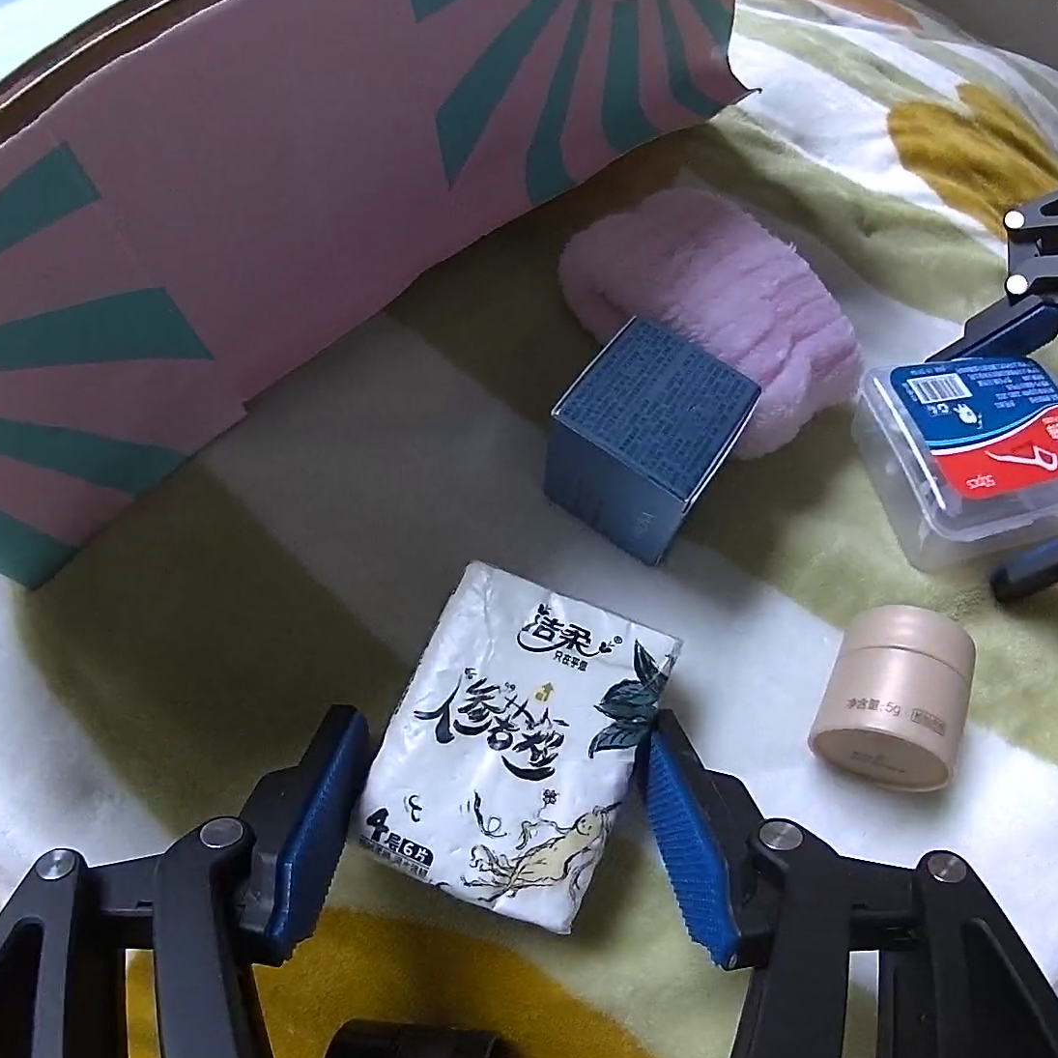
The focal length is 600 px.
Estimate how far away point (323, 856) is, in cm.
8.4
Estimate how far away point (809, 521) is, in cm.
13.8
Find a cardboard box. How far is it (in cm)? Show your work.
Location: (655, 413)
Edge pixels: (569, 390), (710, 479)
Size in pixels = sqrt((710 - 569)**2 + (479 - 390)**2) = 167 px
True size ~ 3.4 cm
Depth = focal length * true size / size in pixels = 600 * 3.4 / 167 = 12.2 cm
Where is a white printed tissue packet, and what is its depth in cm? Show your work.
Location: (500, 779)
Edge pixels: (401, 703), (626, 791)
Size in pixels = sqrt((626 - 401)**2 + (791 - 703)**2) = 242 px
True size ~ 4.4 cm
Depth = focal length * true size / size in pixels = 600 * 4.4 / 242 = 10.9 cm
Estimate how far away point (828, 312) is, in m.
0.13
